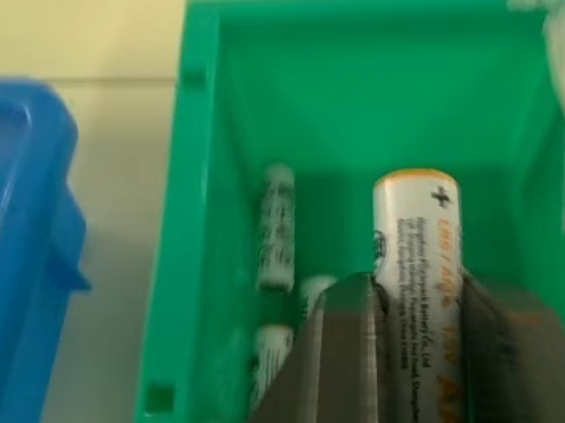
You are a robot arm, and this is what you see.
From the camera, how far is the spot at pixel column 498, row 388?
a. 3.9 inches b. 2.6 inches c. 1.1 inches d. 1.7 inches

b.

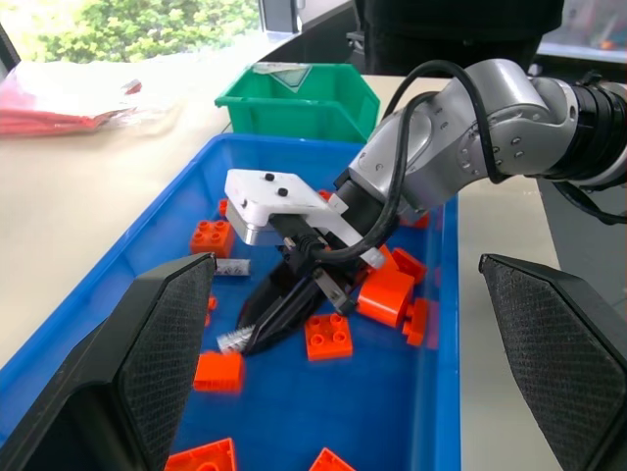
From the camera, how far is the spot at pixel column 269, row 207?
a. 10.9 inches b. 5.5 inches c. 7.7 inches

c.

